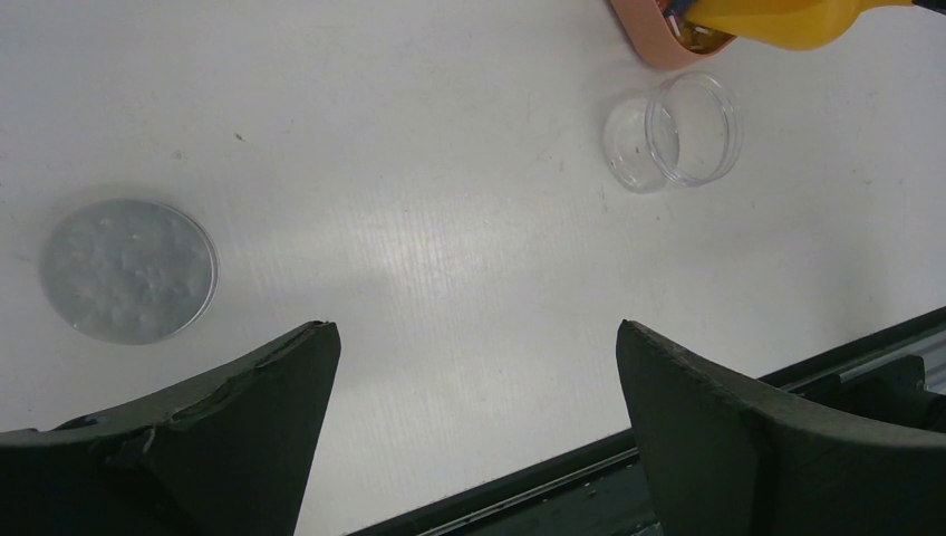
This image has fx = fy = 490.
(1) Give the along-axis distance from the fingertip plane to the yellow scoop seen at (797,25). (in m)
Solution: About 0.248 m.
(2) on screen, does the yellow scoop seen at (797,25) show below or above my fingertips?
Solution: Above.
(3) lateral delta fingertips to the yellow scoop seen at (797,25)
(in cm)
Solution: Right: 21.0 cm.
